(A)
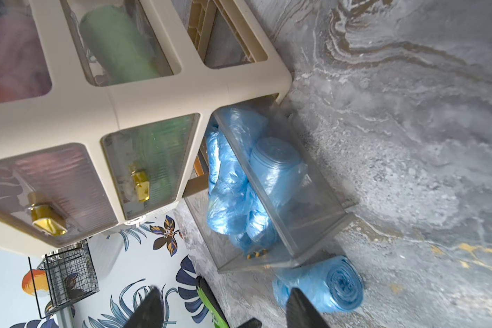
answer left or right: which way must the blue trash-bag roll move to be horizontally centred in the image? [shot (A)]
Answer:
left
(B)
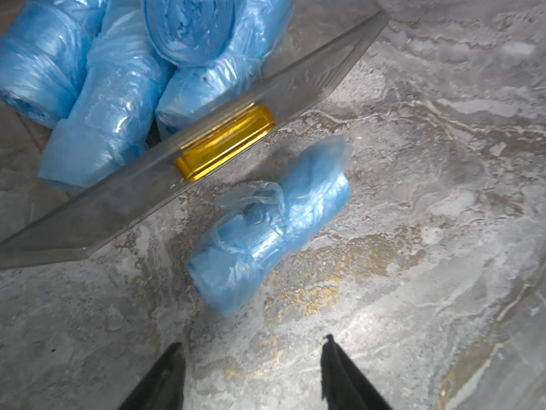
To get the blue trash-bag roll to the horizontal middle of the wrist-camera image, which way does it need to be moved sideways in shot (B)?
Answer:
right
